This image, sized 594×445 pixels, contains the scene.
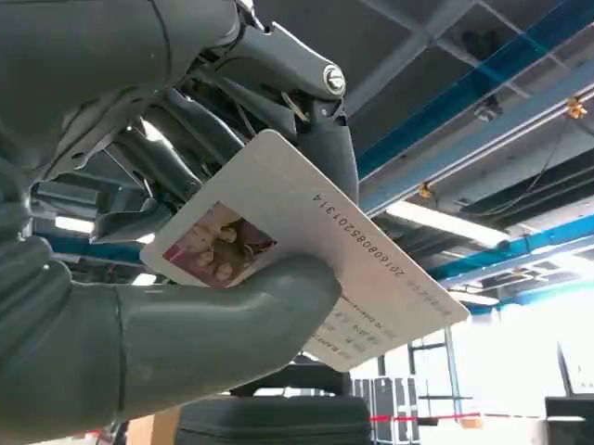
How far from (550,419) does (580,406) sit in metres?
0.193

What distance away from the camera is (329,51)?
2075 millimetres

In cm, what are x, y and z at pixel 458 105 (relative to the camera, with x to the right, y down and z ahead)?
(85.8, -62.5, 208.6)

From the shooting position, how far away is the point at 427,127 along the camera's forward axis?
2.226 metres

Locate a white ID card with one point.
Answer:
[309,247]

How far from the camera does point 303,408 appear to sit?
48.1 cm

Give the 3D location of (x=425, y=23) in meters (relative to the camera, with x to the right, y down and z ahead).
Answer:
(0.594, -0.919, 1.819)

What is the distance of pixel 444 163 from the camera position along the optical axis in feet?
7.938

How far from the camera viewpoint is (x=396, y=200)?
2.739m

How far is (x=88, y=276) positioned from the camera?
4605 millimetres

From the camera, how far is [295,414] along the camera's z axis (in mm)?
473

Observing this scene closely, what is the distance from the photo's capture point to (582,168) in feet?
8.642
